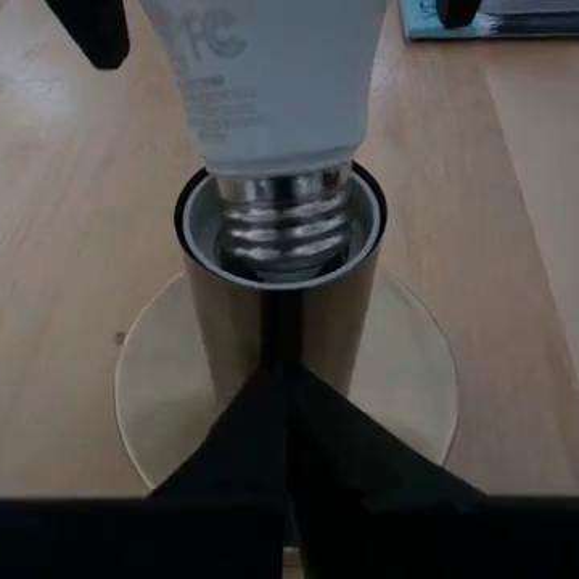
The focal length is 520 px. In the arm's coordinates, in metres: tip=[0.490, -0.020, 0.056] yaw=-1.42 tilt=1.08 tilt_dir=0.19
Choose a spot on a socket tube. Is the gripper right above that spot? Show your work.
Socket tube: at (280, 346)
Going straight down, the gripper lands at: (283, 384)
Offset right in the picture ≈ 0.000 m
Offset up in the picture ≈ 0.000 m
Picture right, in the arm's axes = (cos(yaw), sin(yaw)) = (cos(-1.42), sin(-1.42)) = (0.150, -0.989)
Picture up, in the arm's axes = (-sin(yaw), cos(yaw)) = (0.989, 0.150)
Move = offset right × picture right + offset up × picture up = 0.000 × (0.150, -0.989) + 0.000 × (0.989, 0.150) = (0.000, 0.000) m
Goal = tip + move = (0.490, -0.020) + (0.000, 0.000) = (0.490, -0.020) m
Distance to move = √(0.000² + 0.000²) = 0.000 m
Lined up (within 0.02 m)? 0.000 < 0.02, so yes
